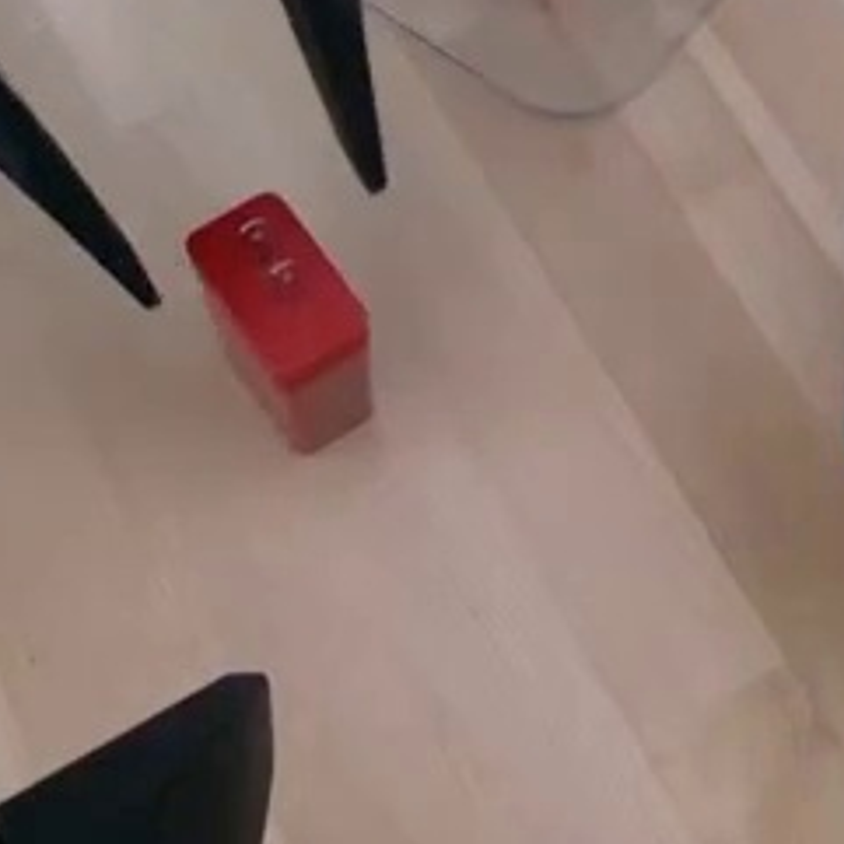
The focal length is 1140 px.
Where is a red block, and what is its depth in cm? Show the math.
Pixel: (285, 306)
Edge pixels: (228, 216), (351, 427)
Apparent span = √((351 - 228)² + (427 - 216)²) = 244 px
Physical span ≈ 6.4 cm
Depth = focal length × physical span / apparent span = 1140 × 6.4 / 244 = 29.9 cm
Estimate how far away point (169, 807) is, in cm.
8.0
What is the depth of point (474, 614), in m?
0.31
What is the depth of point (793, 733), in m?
0.30
